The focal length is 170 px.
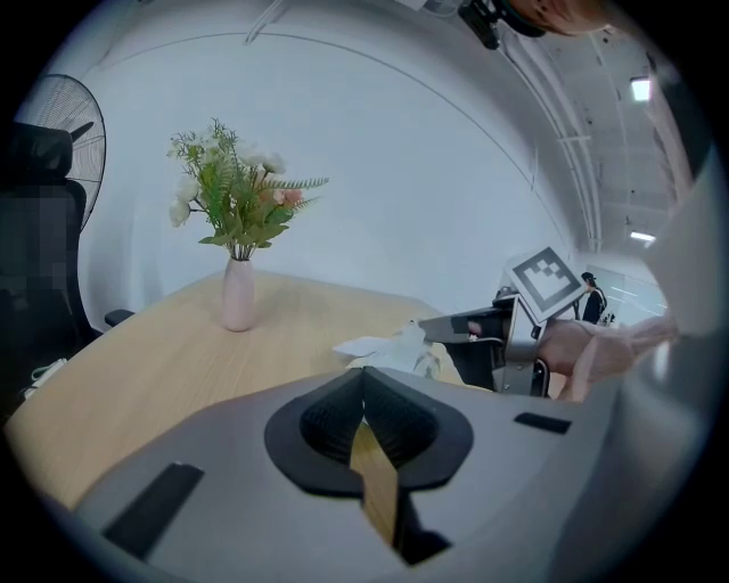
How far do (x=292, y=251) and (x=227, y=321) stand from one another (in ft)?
1.743

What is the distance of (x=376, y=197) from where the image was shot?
0.784 metres

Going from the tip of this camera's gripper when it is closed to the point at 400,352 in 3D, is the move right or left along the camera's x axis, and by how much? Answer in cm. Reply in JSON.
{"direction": "right", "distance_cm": 3.8}

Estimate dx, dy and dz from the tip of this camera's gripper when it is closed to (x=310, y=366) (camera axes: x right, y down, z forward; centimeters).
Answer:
(-8.9, 6.7, 13.3)

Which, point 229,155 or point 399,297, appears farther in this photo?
point 399,297

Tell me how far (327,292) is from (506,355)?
0.590 m

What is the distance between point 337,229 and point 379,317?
1.519 ft

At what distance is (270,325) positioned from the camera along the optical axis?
0.317 m

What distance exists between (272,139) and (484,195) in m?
1.352

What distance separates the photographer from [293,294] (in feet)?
1.713

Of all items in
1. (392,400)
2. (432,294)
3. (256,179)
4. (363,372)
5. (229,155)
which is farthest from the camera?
(432,294)

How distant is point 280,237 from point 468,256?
45.81 inches

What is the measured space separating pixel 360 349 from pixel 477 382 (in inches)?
6.23

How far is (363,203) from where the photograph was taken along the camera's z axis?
77.2 cm

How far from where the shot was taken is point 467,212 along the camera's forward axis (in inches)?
38.88

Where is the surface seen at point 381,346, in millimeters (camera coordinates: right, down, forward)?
(25, 82, 229)

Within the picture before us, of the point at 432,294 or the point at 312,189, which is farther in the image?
the point at 432,294

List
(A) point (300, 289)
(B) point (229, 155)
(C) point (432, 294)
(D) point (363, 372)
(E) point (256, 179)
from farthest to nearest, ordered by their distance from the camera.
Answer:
(C) point (432, 294) → (A) point (300, 289) → (E) point (256, 179) → (B) point (229, 155) → (D) point (363, 372)

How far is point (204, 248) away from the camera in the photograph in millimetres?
591

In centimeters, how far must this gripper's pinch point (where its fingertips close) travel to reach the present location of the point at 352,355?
11.6

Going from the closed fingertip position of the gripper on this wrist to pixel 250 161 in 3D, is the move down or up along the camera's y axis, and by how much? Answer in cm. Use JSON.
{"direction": "up", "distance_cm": 20.9}

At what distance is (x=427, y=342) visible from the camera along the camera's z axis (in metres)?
0.196

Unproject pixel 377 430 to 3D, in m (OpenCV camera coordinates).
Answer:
(0.009, 0.088, 0.087)

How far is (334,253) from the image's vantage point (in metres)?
0.789

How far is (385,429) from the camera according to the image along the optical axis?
8.1 cm

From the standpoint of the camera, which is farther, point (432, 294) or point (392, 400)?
point (432, 294)

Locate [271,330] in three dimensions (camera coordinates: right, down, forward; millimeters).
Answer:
(-175, 83, 301)
